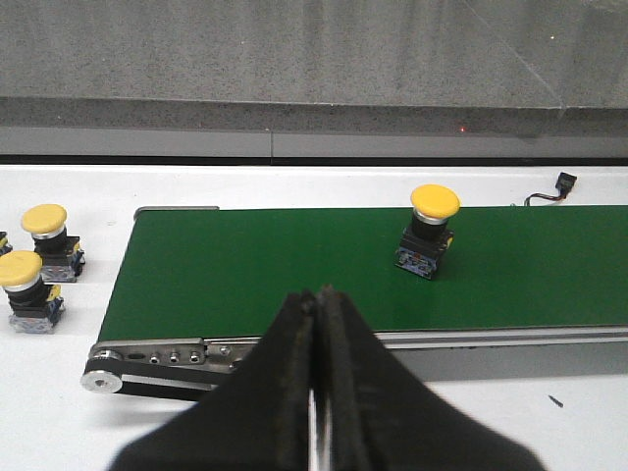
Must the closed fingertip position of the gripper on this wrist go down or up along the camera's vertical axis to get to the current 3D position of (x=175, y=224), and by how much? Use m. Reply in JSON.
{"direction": "up", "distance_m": 0.025}

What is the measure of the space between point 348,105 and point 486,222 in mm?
225

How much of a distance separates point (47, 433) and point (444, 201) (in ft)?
1.158

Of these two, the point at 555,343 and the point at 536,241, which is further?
the point at 536,241

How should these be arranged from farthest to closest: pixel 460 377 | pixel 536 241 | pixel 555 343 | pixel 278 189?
pixel 278 189, pixel 536 241, pixel 460 377, pixel 555 343

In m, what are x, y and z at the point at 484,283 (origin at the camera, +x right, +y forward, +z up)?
(0.145, 0.415, -0.058)

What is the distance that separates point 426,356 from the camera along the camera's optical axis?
442mm

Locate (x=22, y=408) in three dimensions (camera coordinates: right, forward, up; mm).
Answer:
(-228, 380, -151)

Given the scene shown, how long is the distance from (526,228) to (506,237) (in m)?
0.028

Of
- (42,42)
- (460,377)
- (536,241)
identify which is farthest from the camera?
(42,42)

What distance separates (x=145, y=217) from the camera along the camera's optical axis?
1.501 feet

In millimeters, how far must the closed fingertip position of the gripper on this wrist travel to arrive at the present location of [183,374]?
266

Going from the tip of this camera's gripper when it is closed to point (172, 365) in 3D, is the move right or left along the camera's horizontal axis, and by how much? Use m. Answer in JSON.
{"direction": "left", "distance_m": 0.105}

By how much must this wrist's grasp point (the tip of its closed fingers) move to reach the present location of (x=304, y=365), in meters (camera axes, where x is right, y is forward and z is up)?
(-0.001, -0.037, 0.008)

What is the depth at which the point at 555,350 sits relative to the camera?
0.453m

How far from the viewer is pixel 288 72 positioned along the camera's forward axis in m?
0.657

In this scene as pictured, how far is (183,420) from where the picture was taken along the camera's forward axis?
0.200 ft

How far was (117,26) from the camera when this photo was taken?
75.2 cm

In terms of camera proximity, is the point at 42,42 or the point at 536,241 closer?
the point at 536,241

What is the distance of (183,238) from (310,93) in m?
0.272

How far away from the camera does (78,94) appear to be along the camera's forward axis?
1.888 feet

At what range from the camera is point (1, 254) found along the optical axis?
1.542ft

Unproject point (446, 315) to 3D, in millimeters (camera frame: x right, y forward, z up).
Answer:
(105, 387, -80)

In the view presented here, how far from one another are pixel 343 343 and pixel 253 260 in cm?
34.2

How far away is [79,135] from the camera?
2.001 feet

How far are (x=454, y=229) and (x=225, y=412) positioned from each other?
42.9 cm
